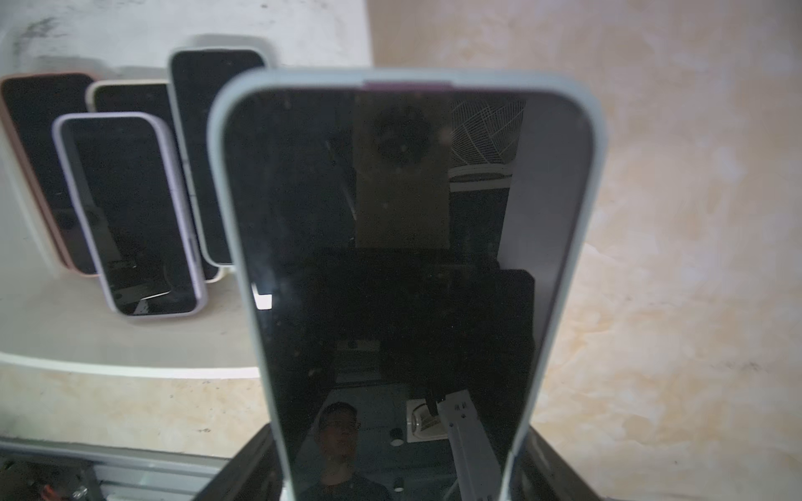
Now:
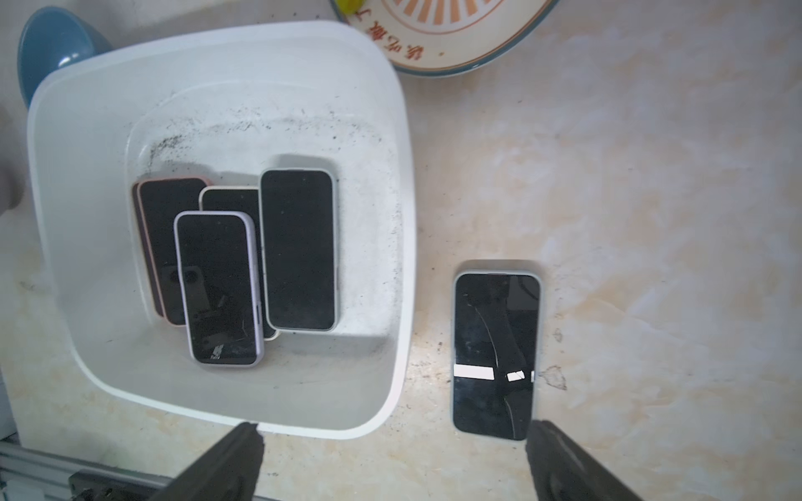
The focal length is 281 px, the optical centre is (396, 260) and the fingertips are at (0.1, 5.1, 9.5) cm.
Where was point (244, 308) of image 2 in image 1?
[169, 247]
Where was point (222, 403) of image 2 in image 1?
[160, 357]
